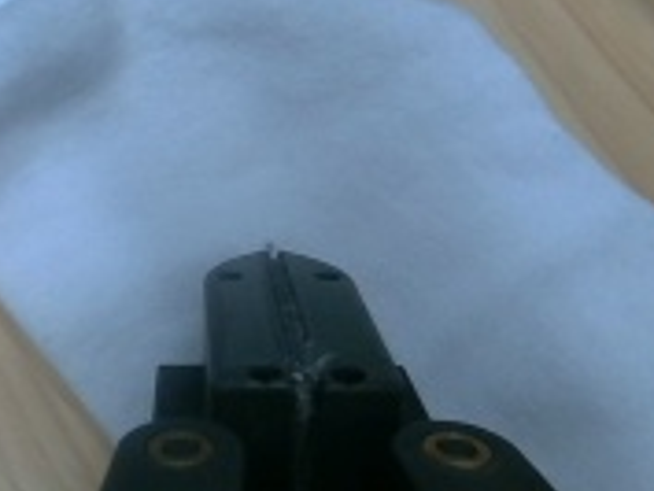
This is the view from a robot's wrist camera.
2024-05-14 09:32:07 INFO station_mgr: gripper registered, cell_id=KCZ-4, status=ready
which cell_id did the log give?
KCZ-4

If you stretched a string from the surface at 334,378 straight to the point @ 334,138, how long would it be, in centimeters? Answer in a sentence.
Measured in 3D, the distance from the surface at 334,378 to the point @ 334,138 is 5.3 cm.

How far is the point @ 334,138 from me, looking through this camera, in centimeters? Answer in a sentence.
The estimated depth of the point @ 334,138 from the camera is 12.3 cm.

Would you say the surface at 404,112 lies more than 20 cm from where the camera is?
No

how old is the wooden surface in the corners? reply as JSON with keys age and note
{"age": null, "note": "can't tell the age of the wood from a photo"}

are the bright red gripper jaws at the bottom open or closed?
The jaws aren't red, they're black, and they look closed or nearly so.

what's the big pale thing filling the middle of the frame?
It's a piece of soft-looking, pale fabric lying flat.

